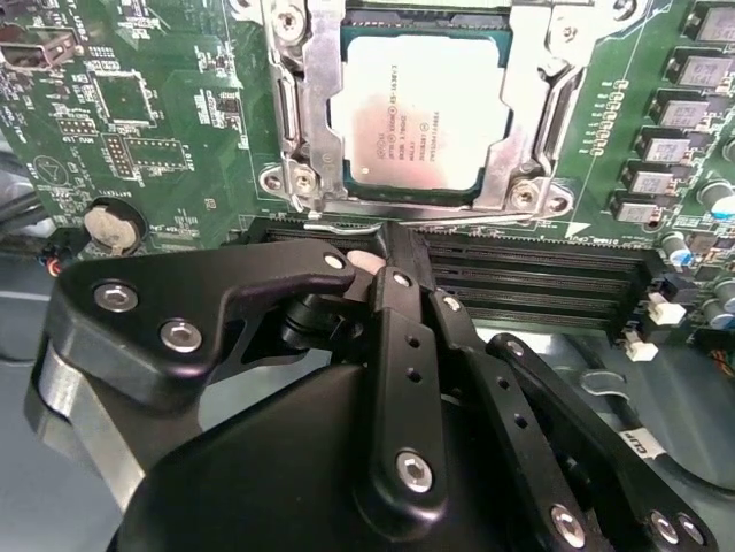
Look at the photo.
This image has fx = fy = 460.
The distance between the lens and the socket at pixel (302, 115) is 13.3 cm.
From the look of it, point (348, 186) is 14.7 cm from the camera.
The estimated depth of point (654, 483) from the camera is 8.7 cm.
The scene depth at point (32, 207) is 19.3 cm.
Looking through the camera, point (449, 515) is about 6.6 cm away.
In camera coordinates, point (546, 51) has a depth of 11.4 cm.
